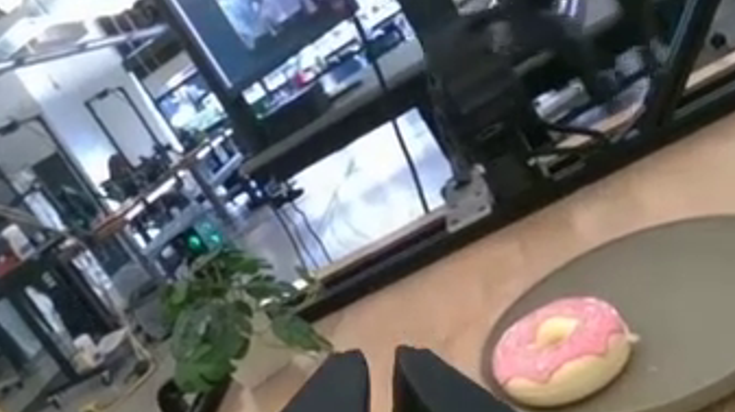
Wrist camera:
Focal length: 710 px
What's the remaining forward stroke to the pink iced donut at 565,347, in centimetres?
The pink iced donut at 565,347: 27.0 centimetres.
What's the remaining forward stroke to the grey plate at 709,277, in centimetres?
The grey plate at 709,277: 29.8 centimetres.
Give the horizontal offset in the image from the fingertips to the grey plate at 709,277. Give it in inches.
9.2 inches right, approximately.
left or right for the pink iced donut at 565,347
Right, judging by the image.
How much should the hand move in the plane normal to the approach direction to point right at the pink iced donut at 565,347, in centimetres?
You'd move 14.0 centimetres right and 14.3 centimetres down.
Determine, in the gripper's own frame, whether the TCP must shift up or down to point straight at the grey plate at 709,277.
Shift down.
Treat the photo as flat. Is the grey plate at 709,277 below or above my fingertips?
In the photo, the grey plate at 709,277 is above the fingertips.
